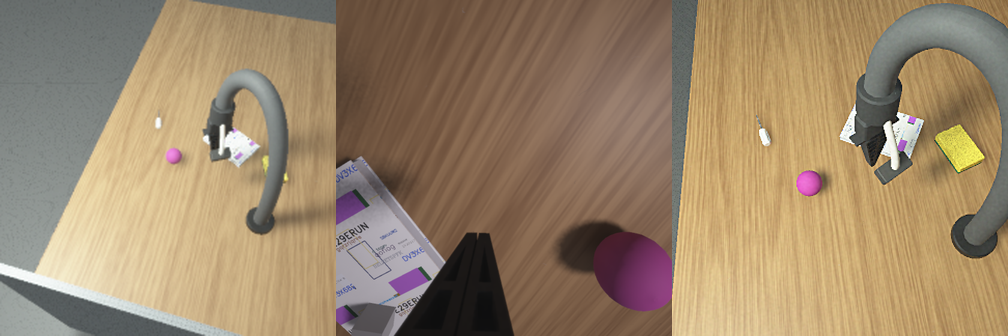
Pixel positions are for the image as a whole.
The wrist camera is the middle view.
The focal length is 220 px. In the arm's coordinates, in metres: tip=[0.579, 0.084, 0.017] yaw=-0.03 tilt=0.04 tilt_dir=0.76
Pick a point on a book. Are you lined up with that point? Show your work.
Book: at (377, 249)
Spot straight below the gripper: (488, 179)
Gap right in the image ~ -0.091 m
Gap up in the image ~ -0.060 m
Image right, in the arm's axes = (cos(yaw), sin(yaw)) = (cos(-0.03), sin(-0.03)) = (1.000, -0.030)
Image up, in the arm's axes = (-sin(yaw), cos(yaw)) = (0.030, 1.000)
Move = gap right * image right + gap up * image up = -0.091 * (1.000, -0.030) + (-0.060) * (0.030, 1.000) = (-0.093, -0.057) m
New position = tip + move = (0.579, 0.084) + (-0.093, -0.057) = (0.486, 0.027) m
Length of the move = sqrt((-0.093)**2 + (-0.057)**2) = 0.109 m
Lined up (within 0.02 m)? 0.109 >= 0.02, so no
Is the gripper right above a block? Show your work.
Block: at (375, 321)
Spot straight below the gripper: (488, 179)
Gap right in the image ~ -0.092 m
Gap up in the image ~ -0.120 m
Image right, in the arm's axes = (cos(yaw), sin(yaw)) = (cos(-0.03), sin(-0.03)) = (1.000, -0.030)
Image up, in the arm's axes = (-sin(yaw), cos(yaw)) = (0.030, 1.000)
Move = gap right * image right + gap up * image up = -0.092 * (1.000, -0.030) + (-0.120) * (0.030, 1.000) = (-0.096, -0.117) m
New position = tip + move = (0.579, 0.084) + (-0.096, -0.117) = (0.483, -0.033) m
Length of the move = sqrt((-0.096)**2 + (-0.117)**2) = 0.151 m
Lined up (within 0.02 m)? 0.151 >= 0.02, so no
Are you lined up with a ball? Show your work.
Ball: at (633, 271)
Spot straight below the gripper: (488, 179)
Gap right in the image ~ 0.103 m
Gap up in the image ~ -0.046 m
Image right, in the arm's axes = (cos(yaw), sin(yaw)) = (cos(-0.03), sin(-0.03)) = (1.000, -0.030)
Image up, in the arm's axes = (-sin(yaw), cos(yaw)) = (0.030, 1.000)
Move = gap right * image right + gap up * image up = 0.103 * (1.000, -0.030) + (-0.046) * (0.030, 1.000) = (0.102, -0.049) m
New position = tip + move = (0.579, 0.084) + (0.102, -0.049) = (0.681, 0.035) m
Length of the move = sqrt(0.102**2 + (-0.049)**2) = 0.113 m
Lined up (within 0.02 m)? 0.113 >= 0.02, so no
